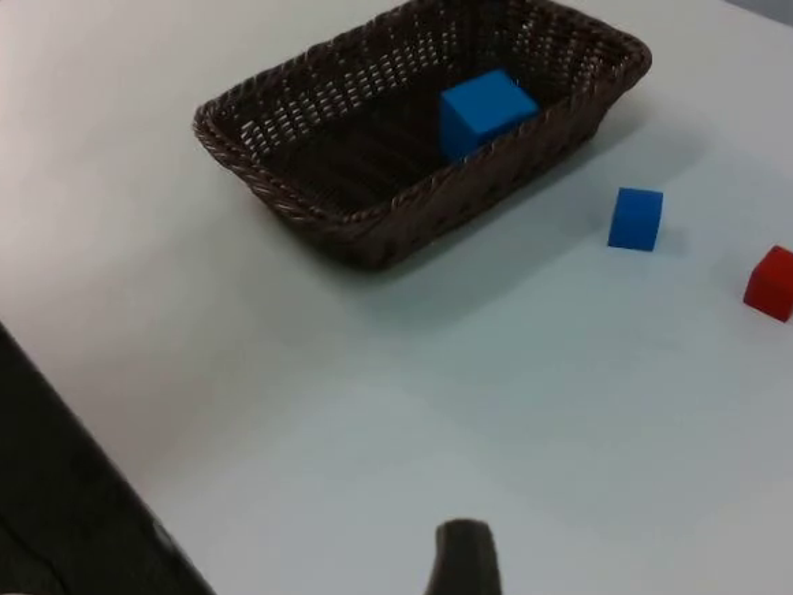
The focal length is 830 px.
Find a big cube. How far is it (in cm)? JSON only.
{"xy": [486, 111], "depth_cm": 56.3}
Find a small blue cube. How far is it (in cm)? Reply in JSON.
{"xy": [633, 219], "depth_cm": 54.4}
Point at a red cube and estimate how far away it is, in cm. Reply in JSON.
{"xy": [782, 283], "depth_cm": 49.6}
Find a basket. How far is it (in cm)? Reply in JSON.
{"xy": [311, 207], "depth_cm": 50.1}
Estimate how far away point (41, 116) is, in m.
0.707
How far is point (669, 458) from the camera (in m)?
0.451
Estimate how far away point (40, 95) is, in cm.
72.9
